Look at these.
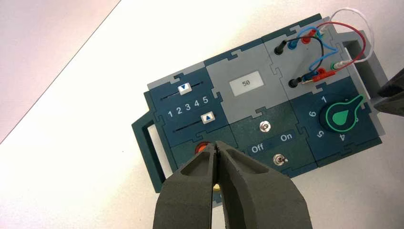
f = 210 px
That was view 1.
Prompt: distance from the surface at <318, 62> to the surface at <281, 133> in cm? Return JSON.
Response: {"value_cm": 12.8}

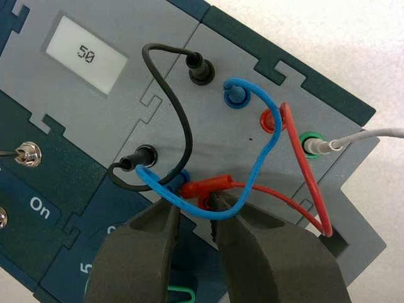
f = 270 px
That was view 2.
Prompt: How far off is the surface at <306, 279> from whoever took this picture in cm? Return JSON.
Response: {"value_cm": 7.3}

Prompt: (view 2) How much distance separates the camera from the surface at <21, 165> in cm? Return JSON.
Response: {"value_cm": 17.2}

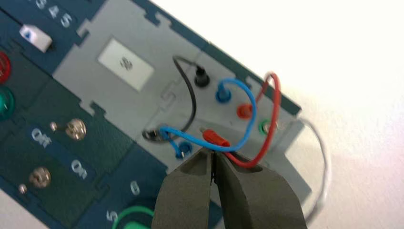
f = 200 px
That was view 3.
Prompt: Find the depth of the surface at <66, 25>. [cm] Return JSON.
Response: {"value_cm": 19.2}

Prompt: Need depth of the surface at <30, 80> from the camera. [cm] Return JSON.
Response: {"value_cm": 19.2}

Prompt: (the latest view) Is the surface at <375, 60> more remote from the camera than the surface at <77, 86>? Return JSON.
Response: {"value": true}

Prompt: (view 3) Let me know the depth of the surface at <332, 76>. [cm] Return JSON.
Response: {"value_cm": 26.4}

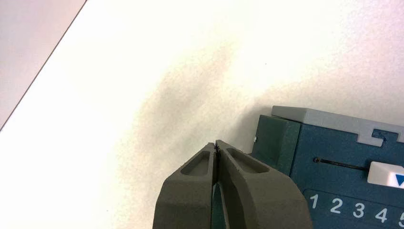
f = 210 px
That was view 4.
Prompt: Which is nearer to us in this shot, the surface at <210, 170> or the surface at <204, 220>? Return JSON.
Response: {"value": "surface at <204, 220>"}

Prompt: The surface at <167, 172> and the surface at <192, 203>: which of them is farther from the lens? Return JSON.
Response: {"value": "surface at <167, 172>"}

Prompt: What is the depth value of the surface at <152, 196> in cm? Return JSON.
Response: {"value_cm": 19.6}

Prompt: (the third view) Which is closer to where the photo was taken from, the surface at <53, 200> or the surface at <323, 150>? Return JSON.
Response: {"value": "surface at <53, 200>"}

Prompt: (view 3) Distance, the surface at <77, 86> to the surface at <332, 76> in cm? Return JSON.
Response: {"value_cm": 30.0}

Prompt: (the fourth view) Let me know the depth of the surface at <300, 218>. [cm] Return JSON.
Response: {"value_cm": 6.9}

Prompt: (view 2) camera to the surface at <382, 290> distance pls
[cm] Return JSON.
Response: {"value_cm": 23.9}

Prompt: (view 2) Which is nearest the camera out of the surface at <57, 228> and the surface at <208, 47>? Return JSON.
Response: {"value": "surface at <208, 47>"}

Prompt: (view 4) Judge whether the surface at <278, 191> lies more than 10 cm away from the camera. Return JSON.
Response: {"value": false}

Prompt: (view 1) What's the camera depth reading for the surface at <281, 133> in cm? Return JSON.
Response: {"value_cm": 32.4}

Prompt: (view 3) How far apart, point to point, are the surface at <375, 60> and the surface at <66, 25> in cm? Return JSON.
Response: {"value_cm": 36.5}

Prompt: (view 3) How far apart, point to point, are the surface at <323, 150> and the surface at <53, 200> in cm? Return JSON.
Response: {"value_cm": 30.9}

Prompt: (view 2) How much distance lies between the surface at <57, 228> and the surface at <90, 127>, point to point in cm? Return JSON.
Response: {"value_cm": 7.5}

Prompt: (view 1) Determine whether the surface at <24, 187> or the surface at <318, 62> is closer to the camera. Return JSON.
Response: {"value": "surface at <318, 62>"}

